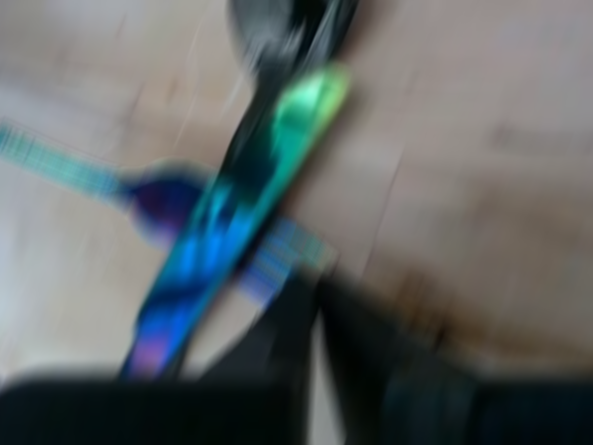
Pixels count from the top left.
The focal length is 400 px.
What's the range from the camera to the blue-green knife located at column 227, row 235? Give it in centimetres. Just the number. 11.1
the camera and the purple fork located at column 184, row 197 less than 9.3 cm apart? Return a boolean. false
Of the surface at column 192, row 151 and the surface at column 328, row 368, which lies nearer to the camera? surface at column 328, row 368
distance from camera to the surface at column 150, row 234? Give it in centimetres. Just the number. 14.0
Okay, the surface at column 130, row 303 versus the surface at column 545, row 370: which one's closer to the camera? surface at column 545, row 370
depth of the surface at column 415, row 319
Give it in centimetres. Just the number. 9.9
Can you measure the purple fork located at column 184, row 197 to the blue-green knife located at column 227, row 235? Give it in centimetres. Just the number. 2.9
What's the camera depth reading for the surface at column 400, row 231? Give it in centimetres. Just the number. 10.1
